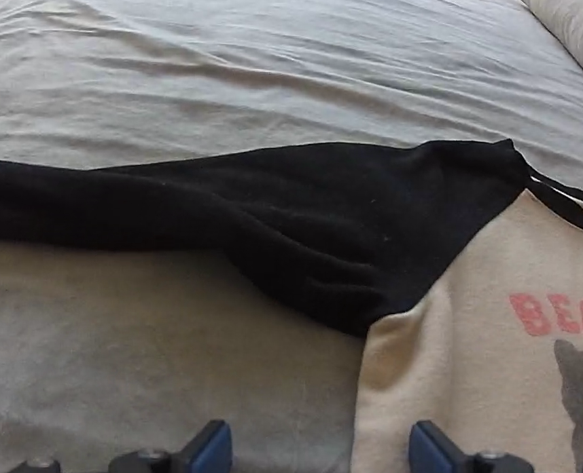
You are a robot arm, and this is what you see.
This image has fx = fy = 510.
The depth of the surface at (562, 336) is 9 inches.
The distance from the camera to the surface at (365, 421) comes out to 7 inches.
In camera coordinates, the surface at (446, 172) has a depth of 12 inches.
